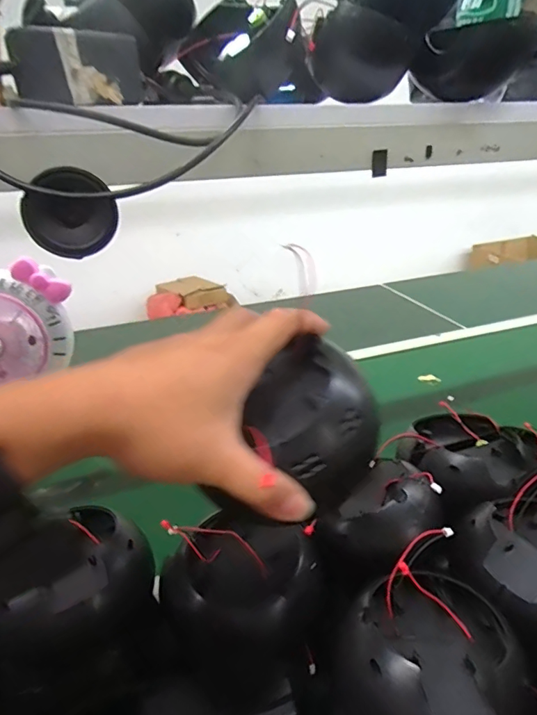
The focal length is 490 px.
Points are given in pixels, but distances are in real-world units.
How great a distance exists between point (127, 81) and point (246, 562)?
419 millimetres

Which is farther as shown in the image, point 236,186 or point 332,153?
point 236,186

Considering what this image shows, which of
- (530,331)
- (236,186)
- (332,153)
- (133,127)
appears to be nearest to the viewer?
(133,127)

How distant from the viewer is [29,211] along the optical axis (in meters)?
0.354

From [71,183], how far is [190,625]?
360mm

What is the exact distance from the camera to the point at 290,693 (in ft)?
1.362

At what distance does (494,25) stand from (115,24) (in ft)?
1.134

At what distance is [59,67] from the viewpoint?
391mm

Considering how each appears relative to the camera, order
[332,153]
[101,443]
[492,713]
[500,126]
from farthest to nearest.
1. [500,126]
2. [332,153]
3. [492,713]
4. [101,443]

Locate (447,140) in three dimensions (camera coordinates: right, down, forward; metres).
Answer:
(0.177, -0.215, 0.480)

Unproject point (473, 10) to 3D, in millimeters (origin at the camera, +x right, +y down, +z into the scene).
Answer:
(217, -368, 514)

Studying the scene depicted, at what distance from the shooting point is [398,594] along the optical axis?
37.7 centimetres

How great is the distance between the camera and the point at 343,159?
0.449 meters

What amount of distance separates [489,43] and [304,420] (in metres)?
0.402

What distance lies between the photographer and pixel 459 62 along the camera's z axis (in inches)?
17.78

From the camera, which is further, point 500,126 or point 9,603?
point 500,126

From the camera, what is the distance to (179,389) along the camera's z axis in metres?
0.258

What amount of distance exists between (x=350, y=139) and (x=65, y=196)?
0.254 m

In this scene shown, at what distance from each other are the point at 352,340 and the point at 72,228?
121.0cm

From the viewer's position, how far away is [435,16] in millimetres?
444

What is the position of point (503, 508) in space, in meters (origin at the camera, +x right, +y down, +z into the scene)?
(0.218, 0.140, 0.450)

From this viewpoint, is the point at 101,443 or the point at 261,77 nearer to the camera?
the point at 101,443

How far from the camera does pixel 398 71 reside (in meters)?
0.473
